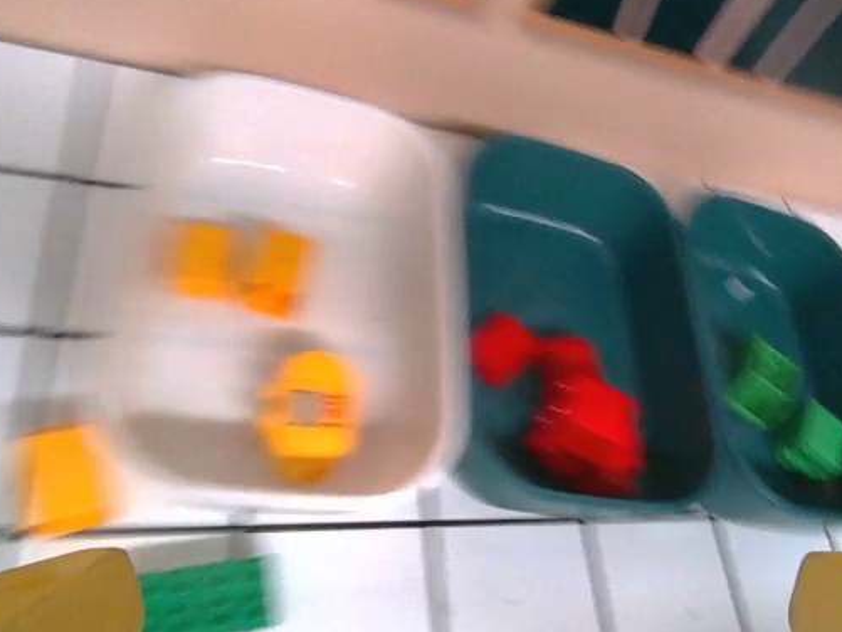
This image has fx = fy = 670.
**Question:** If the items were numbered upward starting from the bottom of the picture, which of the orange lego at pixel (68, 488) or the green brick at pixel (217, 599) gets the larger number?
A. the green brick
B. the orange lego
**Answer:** B

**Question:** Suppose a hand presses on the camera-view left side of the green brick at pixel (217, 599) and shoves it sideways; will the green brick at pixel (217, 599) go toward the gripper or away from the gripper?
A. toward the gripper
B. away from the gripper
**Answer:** A

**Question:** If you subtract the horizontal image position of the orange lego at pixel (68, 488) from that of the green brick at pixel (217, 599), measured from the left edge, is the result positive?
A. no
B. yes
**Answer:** B

